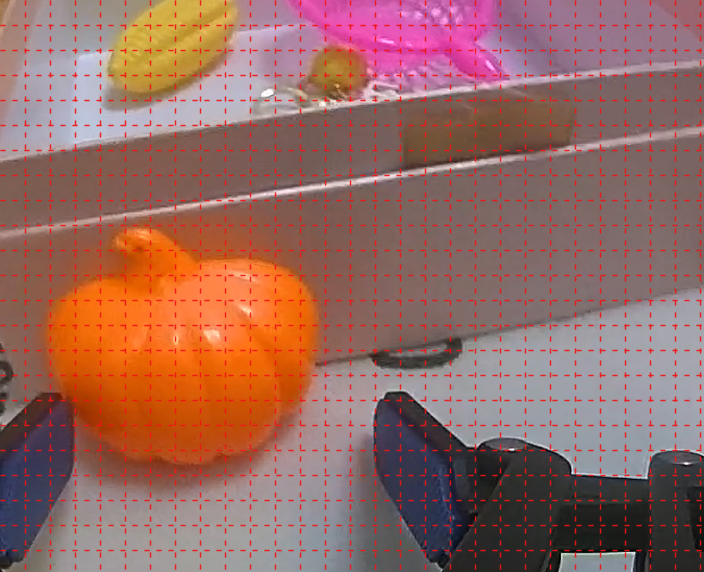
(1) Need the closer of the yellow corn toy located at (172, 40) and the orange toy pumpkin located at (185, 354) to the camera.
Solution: orange toy pumpkin
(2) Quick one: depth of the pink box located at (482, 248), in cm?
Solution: 17.5
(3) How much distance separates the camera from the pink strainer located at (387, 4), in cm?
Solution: 30.4
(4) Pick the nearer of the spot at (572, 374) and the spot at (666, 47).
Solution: spot at (572, 374)
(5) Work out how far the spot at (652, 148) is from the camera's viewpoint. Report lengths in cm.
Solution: 16.8
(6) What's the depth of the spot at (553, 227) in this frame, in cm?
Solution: 17.6
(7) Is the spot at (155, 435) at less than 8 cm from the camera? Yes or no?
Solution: no
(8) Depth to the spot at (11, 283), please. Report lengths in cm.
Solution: 15.0
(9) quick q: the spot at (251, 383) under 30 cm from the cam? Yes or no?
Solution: yes
